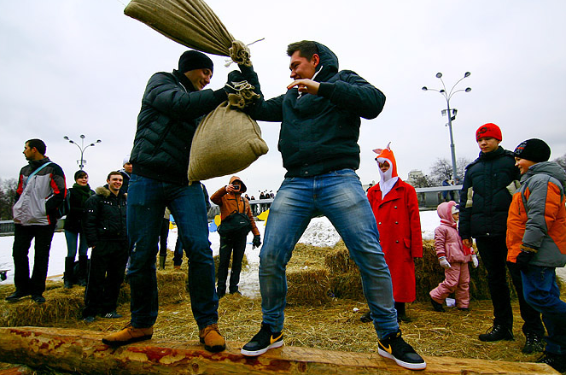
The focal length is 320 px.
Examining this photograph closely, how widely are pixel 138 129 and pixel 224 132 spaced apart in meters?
0.83

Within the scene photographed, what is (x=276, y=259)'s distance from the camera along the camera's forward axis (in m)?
2.11

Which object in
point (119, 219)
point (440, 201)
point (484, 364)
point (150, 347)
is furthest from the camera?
point (440, 201)

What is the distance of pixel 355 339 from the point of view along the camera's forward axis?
3223 millimetres

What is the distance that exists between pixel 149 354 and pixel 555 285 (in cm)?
322

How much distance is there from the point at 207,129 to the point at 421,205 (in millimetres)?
18474

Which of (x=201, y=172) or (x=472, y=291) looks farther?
(x=472, y=291)

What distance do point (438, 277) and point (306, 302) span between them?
7.57 ft

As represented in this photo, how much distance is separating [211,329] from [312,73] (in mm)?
2004

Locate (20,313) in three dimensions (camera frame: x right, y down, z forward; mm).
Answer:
(-3363, 1607, 4172)

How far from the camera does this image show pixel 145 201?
2.34 metres

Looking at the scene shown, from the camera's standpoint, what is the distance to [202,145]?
211cm

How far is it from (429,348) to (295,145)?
2.35 meters

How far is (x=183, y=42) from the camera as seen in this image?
93.3 inches

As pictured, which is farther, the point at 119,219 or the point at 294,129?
the point at 119,219

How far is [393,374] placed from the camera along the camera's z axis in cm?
181

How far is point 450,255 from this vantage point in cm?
509

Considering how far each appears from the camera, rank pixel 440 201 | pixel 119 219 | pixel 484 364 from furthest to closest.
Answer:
pixel 440 201, pixel 119 219, pixel 484 364

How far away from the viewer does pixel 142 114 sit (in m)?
2.49

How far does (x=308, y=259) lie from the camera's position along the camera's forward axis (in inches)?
292

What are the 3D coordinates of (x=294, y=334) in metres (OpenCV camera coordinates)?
(0.12, 1.57, 3.44)

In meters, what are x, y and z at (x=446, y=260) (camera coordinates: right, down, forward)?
(2.61, 1.15, 5.10)

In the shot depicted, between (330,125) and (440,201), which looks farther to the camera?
(440,201)
